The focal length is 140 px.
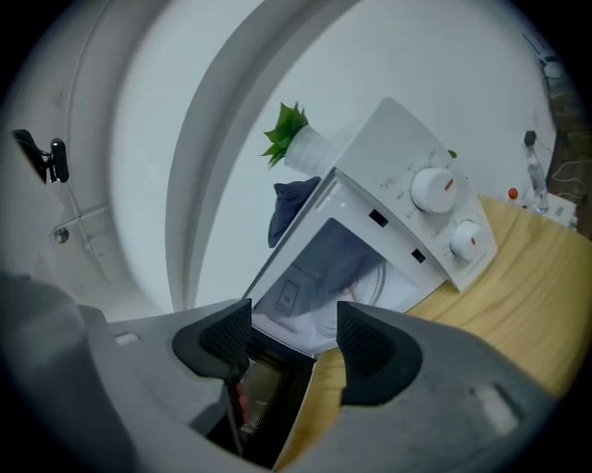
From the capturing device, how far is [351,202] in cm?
14.0

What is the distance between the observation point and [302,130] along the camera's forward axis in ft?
0.773

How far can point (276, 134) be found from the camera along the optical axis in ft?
0.748

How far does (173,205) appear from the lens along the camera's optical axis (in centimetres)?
47.7

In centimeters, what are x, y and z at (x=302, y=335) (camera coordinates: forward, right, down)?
(29.6, 1.6, 24.5)

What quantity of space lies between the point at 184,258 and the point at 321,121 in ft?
3.317

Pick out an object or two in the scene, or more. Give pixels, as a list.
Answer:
- microwave (407,157)

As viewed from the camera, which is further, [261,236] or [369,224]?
[261,236]

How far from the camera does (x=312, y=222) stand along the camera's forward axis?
159 mm

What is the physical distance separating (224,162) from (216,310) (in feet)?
1.851

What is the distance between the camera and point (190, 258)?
754mm

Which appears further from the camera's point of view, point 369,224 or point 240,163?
point 240,163

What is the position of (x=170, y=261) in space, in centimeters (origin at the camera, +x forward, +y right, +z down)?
(65.3, -73.1, 15.9)

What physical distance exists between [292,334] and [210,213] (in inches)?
22.79

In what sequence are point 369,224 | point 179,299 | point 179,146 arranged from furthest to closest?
point 179,299 > point 179,146 > point 369,224

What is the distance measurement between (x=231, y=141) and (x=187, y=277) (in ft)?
3.195

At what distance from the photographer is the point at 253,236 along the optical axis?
0.555 m

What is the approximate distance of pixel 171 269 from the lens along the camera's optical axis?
2.278 ft
